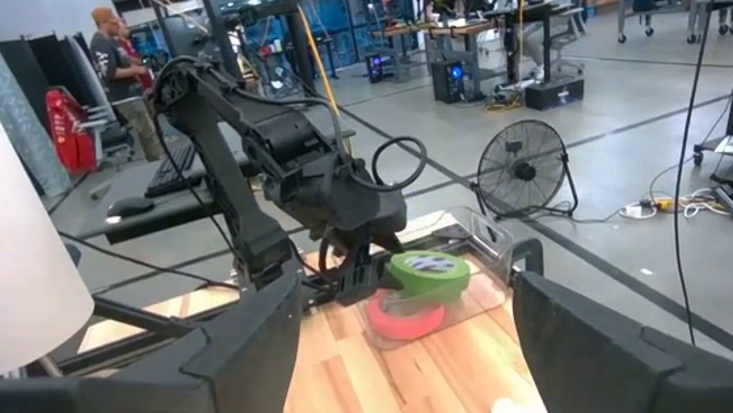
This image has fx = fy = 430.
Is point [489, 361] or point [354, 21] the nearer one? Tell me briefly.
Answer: Point [489, 361] is nearer the lens.
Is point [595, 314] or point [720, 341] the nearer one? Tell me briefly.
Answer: Point [595, 314] is nearer the lens.
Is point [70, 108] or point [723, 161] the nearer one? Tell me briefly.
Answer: Point [723, 161] is nearer the lens.
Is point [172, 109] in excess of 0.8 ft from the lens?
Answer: Yes.
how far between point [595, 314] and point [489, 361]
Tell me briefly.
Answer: Around 1.7 ft.
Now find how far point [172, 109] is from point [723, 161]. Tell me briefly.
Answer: approx 10.1 ft
